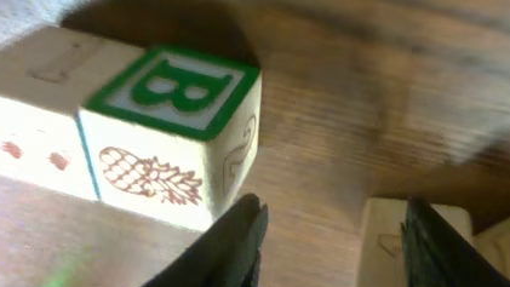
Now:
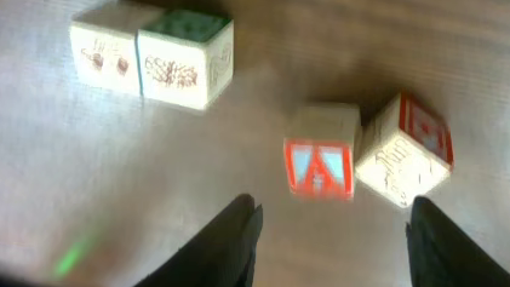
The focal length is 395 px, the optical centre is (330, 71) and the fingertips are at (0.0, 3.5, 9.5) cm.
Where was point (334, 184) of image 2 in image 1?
out of view
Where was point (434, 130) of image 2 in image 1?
out of view
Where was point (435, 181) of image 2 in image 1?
out of view
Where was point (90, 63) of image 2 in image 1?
out of view
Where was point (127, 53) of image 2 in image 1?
[66, 143]
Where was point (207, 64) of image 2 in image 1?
[216, 168]
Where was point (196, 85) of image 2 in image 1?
[197, 203]
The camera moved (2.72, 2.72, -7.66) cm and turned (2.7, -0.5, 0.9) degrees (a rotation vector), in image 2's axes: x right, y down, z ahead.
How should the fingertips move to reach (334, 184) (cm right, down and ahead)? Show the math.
Same point in image 1: out of view, so can't triangulate
Depth ~ 17.2 cm
Right of the camera = (x - centre x) * depth / focal length = (334 - 330) * 17.2 / 395 = 0.2 cm
Down from the camera = (y - centre y) * depth / focal length = (184 - 71) * 17.2 / 395 = 4.9 cm
From the fingertips = (right, down, depth) - fingertips = (0.2, 4.9, 17.2) - (0.0, 3.5, 9.5) = (0.2, 1.4, 7.7) cm
Between the fingers? no
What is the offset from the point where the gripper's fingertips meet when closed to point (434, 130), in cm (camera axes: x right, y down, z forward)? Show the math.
Same point in image 1: out of view, so can't triangulate
Depth ~ 17.1 cm
Right of the camera = (x - centre x) * depth / focal length = (434 - 330) * 17.1 / 395 = 4.5 cm
Down from the camera = (y - centre y) * depth / focal length = (130 - 71) * 17.1 / 395 = 2.6 cm
From the fingertips = (right, down, depth) - fingertips = (4.5, 2.6, 17.1) - (0.0, 3.5, 9.5) = (4.5, -0.9, 7.6) cm
Between the fingers? no
